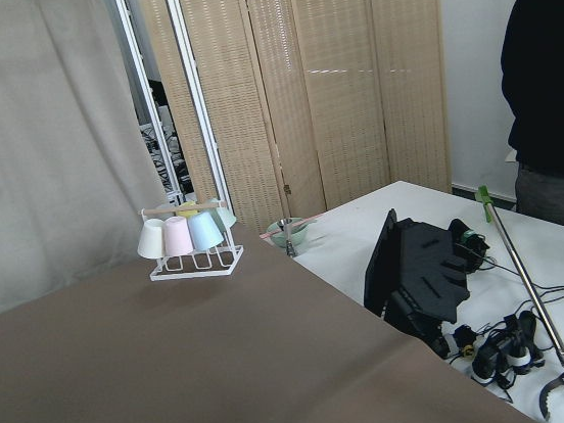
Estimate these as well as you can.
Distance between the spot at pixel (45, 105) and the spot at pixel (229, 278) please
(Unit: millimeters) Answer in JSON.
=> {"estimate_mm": 1080}
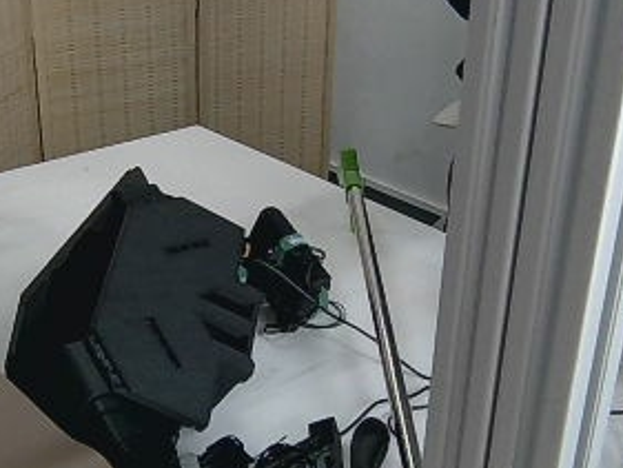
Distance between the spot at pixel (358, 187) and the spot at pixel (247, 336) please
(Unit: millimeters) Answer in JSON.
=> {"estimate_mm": 413}
